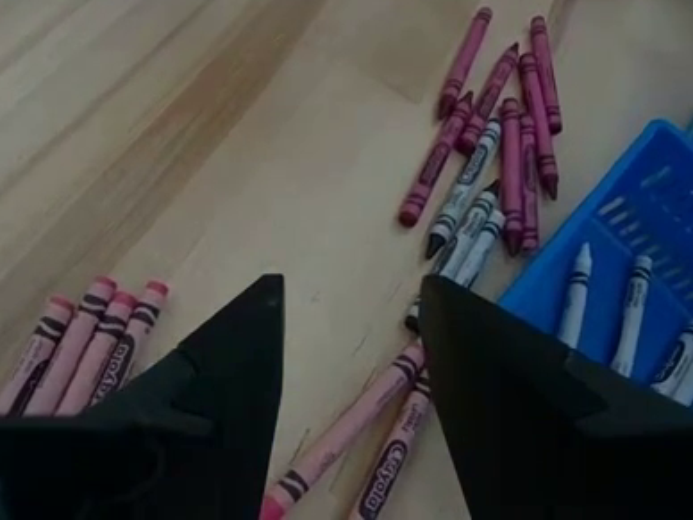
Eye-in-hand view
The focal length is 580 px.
[request] Horizontally in the photo, is the path from the red crayon @ (417, 197) to the blue basket @ (667, 209) to the right or to the left?
[reply] right
[request] Does the gripper overshoot the red crayon @ (417, 197) with its fingertips when it advances 10 cm in its pointing direction? (Y/N)
[reply] N
[request] State whether the pink crayon @ (318, 458) lies to the right or left of the blue basket @ (667, 209) as seen in the image.
[reply] left
